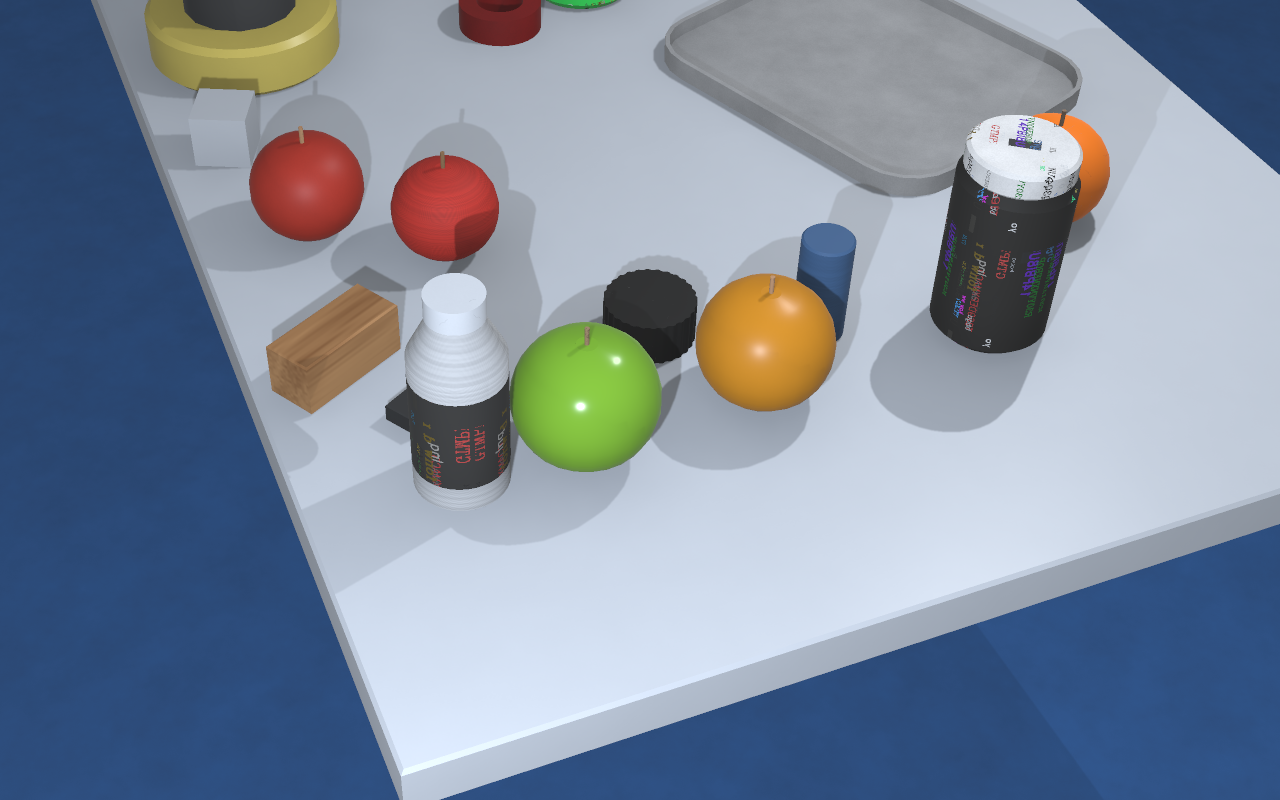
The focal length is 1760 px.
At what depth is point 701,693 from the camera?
814 millimetres

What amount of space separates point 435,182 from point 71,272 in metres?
1.362

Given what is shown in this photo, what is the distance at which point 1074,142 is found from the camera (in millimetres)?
921

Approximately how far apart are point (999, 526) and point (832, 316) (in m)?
0.156

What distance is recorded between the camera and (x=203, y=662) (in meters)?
1.764

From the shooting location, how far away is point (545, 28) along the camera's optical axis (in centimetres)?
121.7

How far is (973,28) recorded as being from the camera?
1.232 meters

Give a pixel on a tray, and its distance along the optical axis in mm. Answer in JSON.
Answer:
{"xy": [870, 79], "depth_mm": 1178}

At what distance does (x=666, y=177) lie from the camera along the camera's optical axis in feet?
3.583

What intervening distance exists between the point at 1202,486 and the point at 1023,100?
0.356m

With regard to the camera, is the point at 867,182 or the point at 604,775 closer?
the point at 867,182

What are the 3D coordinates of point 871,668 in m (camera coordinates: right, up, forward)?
(0.235, -0.273, 1.789)

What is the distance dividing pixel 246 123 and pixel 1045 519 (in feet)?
1.735

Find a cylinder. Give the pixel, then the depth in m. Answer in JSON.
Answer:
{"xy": [828, 267], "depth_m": 0.941}

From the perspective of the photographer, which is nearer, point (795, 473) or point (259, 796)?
point (795, 473)

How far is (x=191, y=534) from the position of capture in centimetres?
189.0

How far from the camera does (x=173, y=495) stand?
6.337 ft

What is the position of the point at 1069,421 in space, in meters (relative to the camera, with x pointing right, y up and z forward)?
(0.229, -0.011, 0.941)

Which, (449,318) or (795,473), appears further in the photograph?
(795,473)
